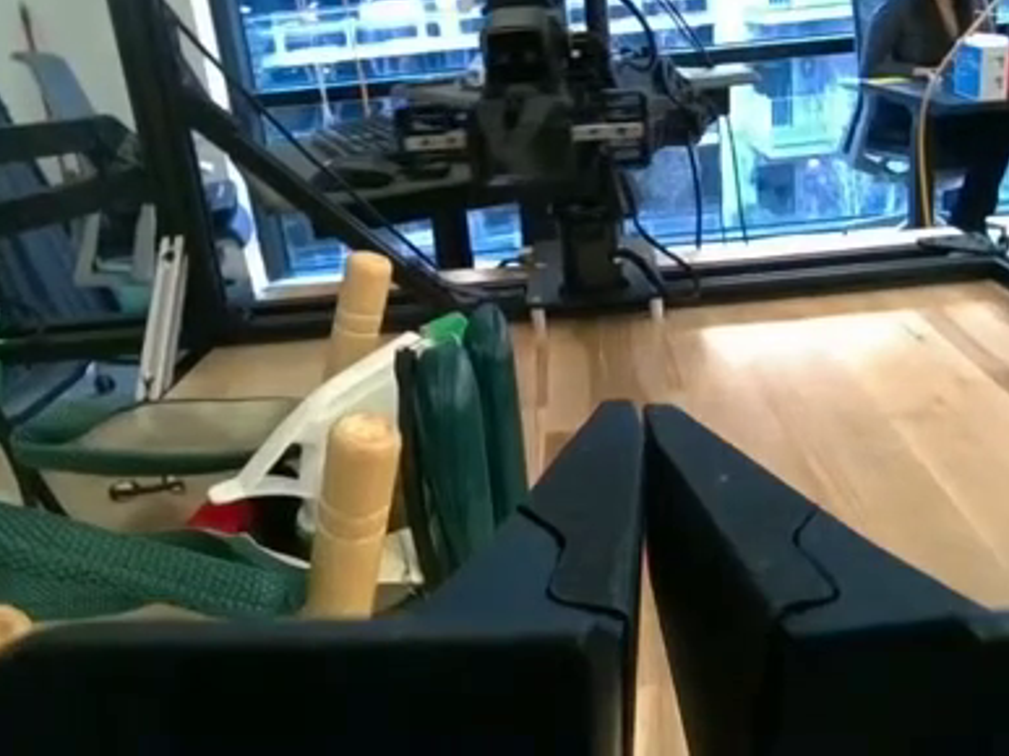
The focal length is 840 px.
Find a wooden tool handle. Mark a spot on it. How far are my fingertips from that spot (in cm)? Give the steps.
Where the fingertips would meet: pixel (652, 430), depth ≈ 10.9 cm
Wooden tool handle: pixel (361, 467), depth ≈ 20.8 cm
Ahead = object depth - fingertip depth = 20.8 - 10.9 = 9.9 cm
Right of the fingertips ≈ -6.2 cm
Down from the fingertips ≈ 2.6 cm
Total distance = sqrt(ahead^2 + right^2 + down^2) = sqrt(9.9^2 + (-6.2)^2 + 2.6^2) = 12.0 cm
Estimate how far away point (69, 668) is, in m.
0.03
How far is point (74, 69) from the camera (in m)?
3.04
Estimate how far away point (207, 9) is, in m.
3.47
